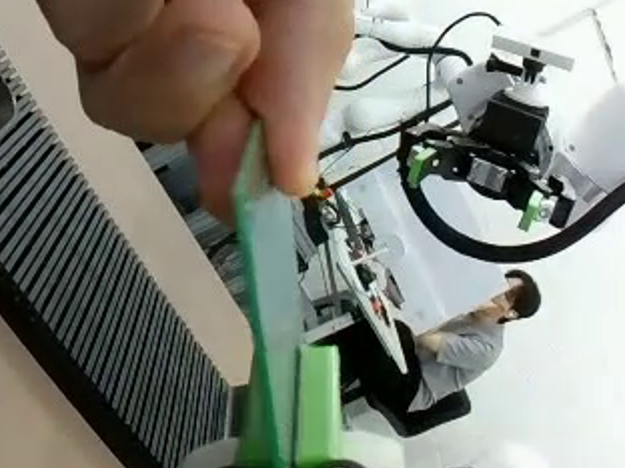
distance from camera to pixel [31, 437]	0.397 m
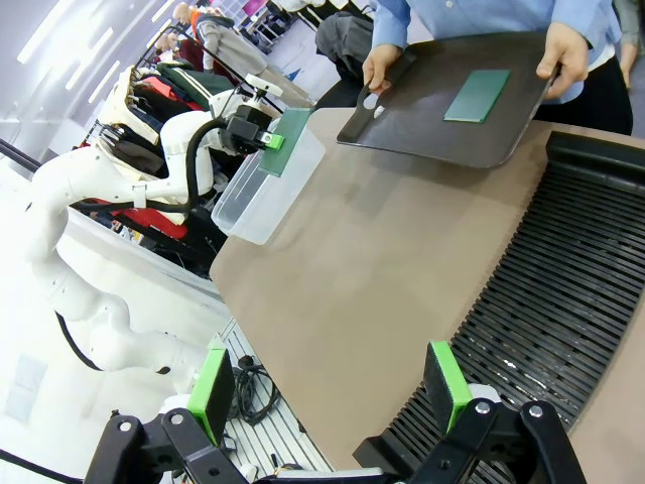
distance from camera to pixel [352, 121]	0.711 m
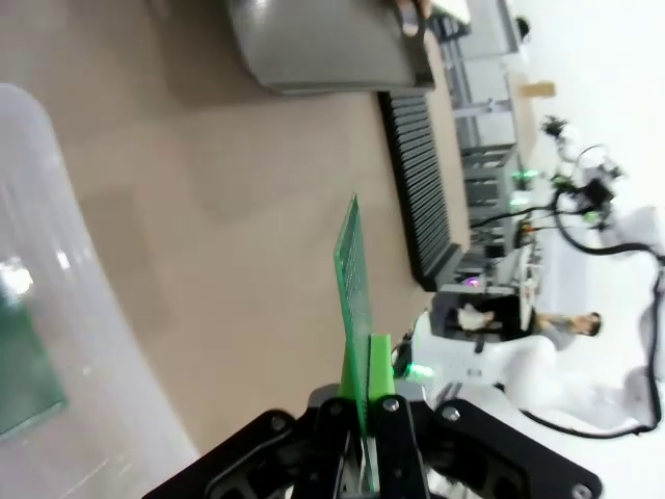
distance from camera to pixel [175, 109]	0.311 m
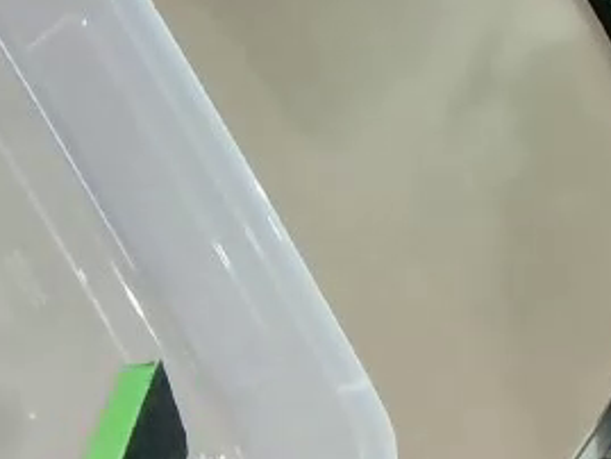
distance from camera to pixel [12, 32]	0.399 m
